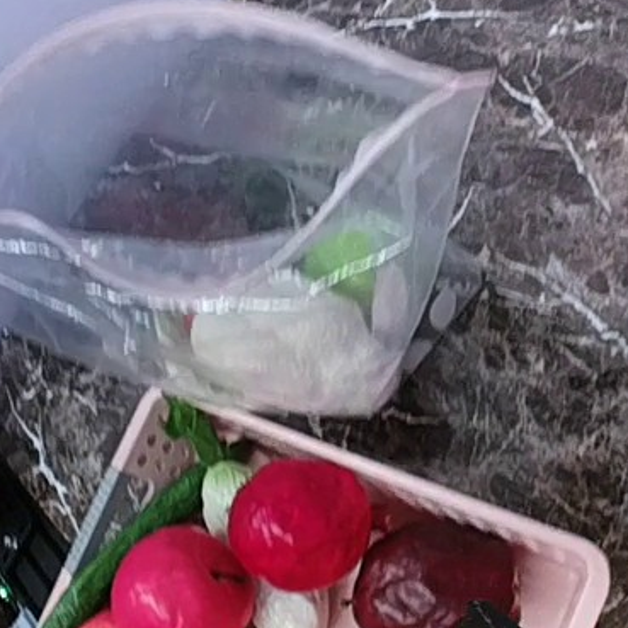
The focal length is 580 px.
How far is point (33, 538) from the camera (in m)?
0.511
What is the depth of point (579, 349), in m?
0.310
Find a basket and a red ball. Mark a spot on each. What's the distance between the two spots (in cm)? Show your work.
Basket: pixel (548, 588), depth: about 26.3 cm
Red ball: pixel (300, 519), depth: about 26.8 cm
Difference across the image: about 14.6 cm
Depth difference = 26.8 - 26.3 = 0.5 cm
Total distance = sqrt(difference across the image^2 + depth difference^2) = sqrt(14.6^2 + 0.5^2) = 14.6 cm
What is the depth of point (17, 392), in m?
0.627
